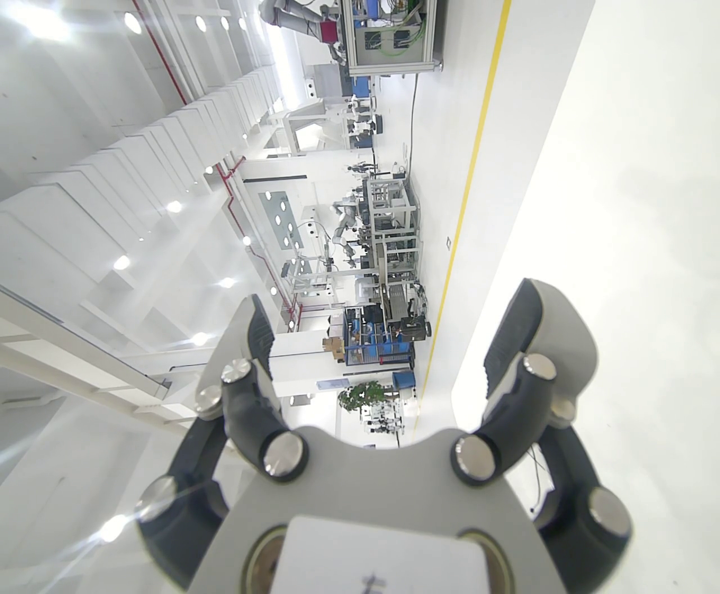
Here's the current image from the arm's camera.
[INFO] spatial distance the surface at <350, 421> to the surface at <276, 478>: 7.8 m.
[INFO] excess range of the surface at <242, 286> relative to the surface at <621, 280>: 5.1 m.
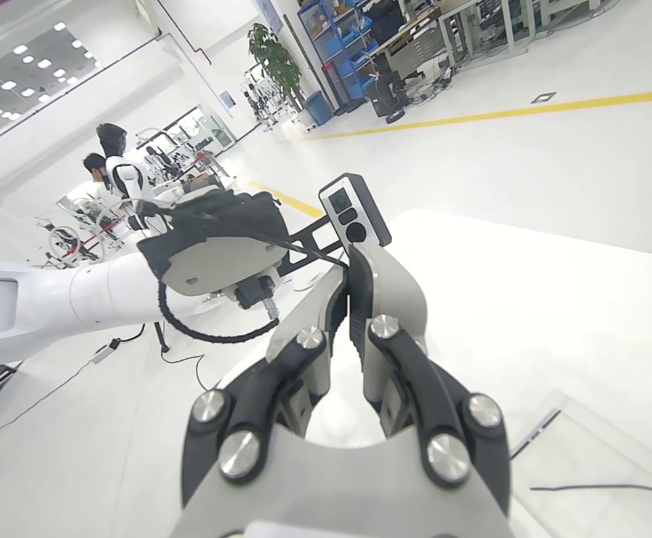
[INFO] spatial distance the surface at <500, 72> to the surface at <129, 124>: 6.1 m.
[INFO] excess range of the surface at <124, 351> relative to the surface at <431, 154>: 0.5 m.
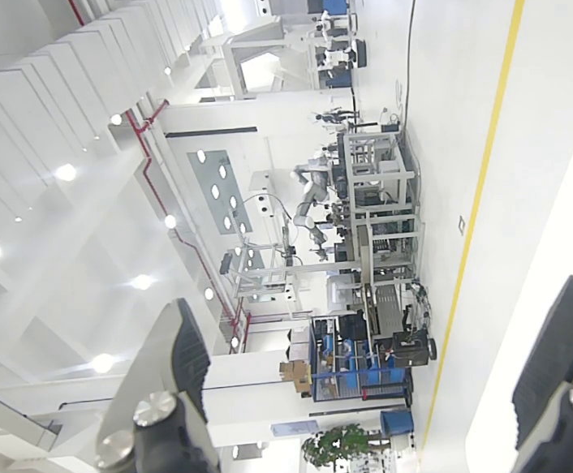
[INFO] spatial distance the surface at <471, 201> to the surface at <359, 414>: 4.3 m.
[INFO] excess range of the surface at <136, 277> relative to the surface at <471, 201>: 3.0 m.
